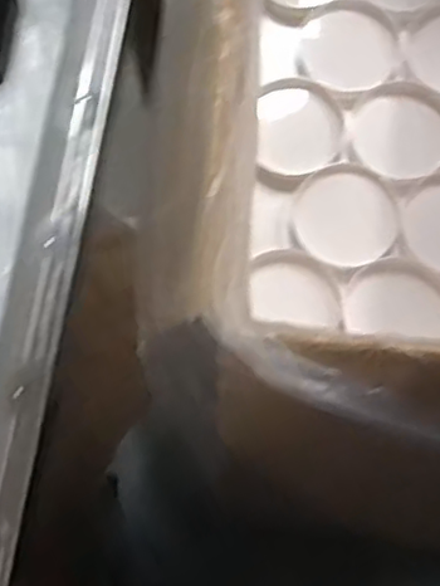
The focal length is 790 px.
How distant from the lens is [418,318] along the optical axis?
1.842ft

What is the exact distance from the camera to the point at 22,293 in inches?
15.98

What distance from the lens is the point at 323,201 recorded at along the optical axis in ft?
1.895

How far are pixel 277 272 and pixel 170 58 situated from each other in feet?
0.652

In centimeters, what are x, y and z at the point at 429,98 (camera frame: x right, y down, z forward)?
(15.9, -14.8, 59.7)

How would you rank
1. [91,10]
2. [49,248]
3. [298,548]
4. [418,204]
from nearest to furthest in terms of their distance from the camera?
[49,248], [91,10], [298,548], [418,204]

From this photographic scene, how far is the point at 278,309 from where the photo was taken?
569 millimetres

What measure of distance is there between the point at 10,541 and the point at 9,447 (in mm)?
42

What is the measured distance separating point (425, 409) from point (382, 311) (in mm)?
194

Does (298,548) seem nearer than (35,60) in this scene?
No

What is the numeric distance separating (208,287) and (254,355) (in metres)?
0.039

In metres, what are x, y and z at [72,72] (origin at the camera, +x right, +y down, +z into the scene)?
(-0.084, -0.125, 0.441)

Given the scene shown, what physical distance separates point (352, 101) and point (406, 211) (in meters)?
0.098

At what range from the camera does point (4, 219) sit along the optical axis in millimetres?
450

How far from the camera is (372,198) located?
581 millimetres

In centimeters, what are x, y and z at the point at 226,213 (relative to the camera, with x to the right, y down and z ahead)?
(0.3, -3.8, 37.6)

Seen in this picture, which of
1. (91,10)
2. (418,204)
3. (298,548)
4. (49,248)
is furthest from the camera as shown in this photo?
(418,204)

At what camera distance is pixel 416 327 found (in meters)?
0.559

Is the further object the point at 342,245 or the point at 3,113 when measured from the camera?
the point at 342,245

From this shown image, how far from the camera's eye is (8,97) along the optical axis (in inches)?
18.49

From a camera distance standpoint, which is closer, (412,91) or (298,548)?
(298,548)

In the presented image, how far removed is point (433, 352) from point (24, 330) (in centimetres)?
19.8

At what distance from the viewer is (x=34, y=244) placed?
16.35 inches
